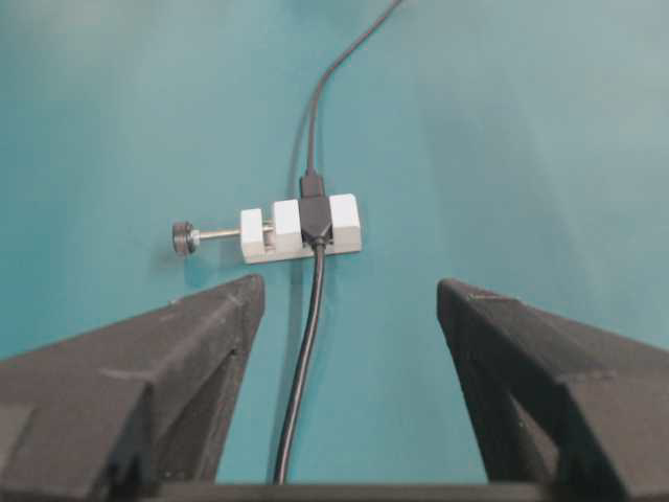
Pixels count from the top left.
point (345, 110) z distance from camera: 0.427 metres
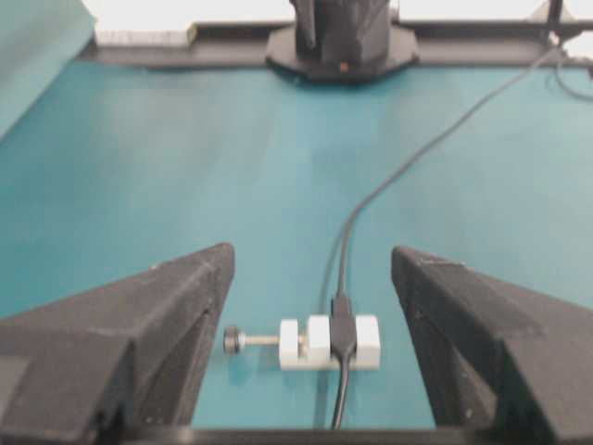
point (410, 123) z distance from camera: 0.617 metres
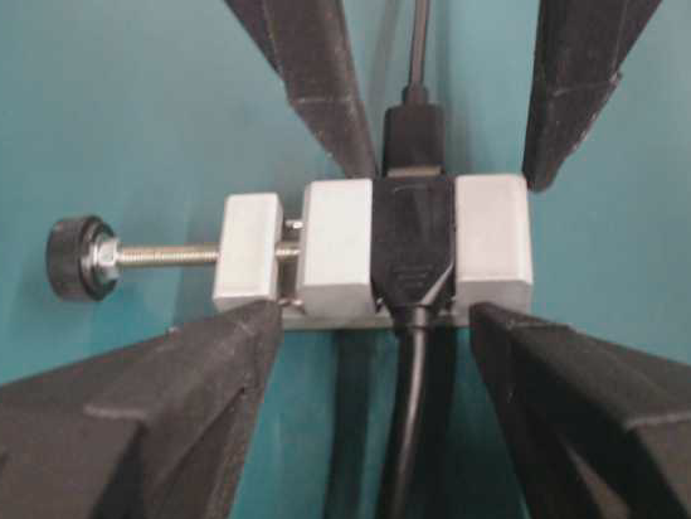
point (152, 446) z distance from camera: 0.090 metres
